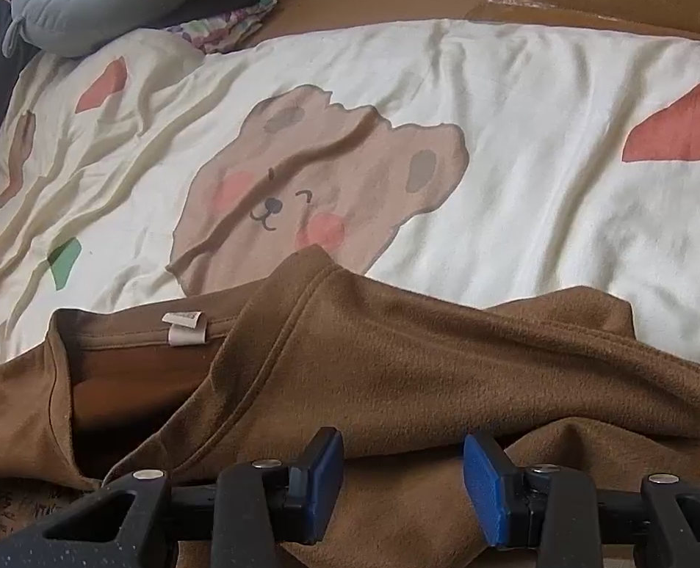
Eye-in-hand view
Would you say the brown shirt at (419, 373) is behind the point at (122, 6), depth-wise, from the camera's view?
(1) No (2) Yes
1
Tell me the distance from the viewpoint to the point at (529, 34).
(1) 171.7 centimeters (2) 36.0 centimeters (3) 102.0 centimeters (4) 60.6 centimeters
2
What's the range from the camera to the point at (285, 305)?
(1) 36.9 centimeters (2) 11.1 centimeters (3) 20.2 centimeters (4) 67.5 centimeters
3
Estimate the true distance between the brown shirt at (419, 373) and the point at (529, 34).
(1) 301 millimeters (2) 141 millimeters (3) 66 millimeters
1
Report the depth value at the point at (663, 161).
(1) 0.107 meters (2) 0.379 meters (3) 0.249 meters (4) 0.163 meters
3
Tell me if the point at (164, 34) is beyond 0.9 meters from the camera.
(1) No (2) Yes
1
